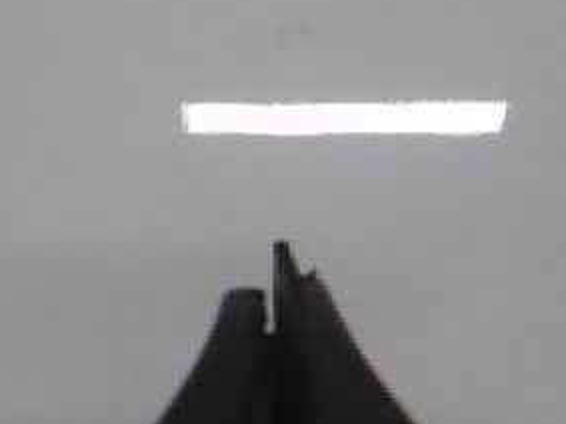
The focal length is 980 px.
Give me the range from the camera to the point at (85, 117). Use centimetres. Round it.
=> 33
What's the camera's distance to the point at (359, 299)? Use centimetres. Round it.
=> 33
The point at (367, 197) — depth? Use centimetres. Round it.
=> 33
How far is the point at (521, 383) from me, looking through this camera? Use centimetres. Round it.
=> 33
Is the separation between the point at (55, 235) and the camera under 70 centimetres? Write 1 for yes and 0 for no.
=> 1
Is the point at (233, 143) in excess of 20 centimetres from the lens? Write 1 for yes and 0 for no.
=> 1
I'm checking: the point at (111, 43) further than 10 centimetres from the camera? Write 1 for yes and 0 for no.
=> 1
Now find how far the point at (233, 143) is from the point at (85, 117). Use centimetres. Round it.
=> 5
